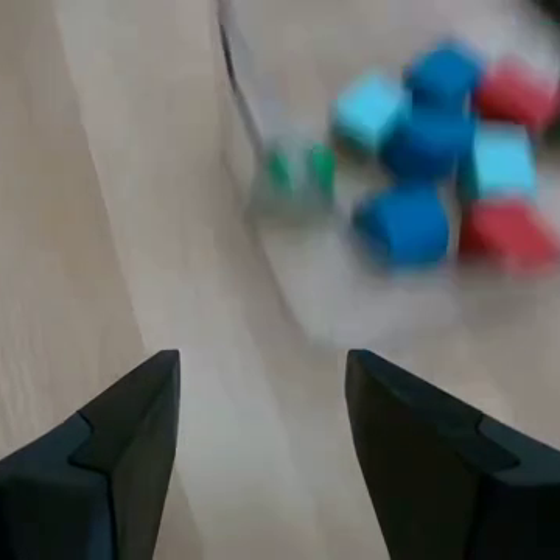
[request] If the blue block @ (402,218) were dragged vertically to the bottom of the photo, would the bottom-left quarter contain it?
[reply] No
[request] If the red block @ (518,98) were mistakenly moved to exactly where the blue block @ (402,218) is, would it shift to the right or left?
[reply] Left
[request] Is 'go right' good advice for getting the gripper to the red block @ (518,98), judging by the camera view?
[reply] Yes
